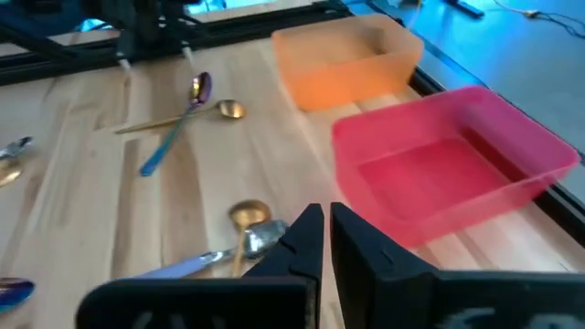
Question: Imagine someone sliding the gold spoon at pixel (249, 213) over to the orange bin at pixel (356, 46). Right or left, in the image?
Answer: Right

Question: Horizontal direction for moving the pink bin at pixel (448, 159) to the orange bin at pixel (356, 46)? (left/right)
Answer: Left

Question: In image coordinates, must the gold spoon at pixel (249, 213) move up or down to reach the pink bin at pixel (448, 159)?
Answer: Up

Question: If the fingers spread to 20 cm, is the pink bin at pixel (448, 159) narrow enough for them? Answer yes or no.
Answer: Yes

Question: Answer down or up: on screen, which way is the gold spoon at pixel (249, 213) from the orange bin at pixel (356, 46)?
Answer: Down

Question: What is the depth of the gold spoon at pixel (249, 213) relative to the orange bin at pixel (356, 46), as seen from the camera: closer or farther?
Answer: Closer

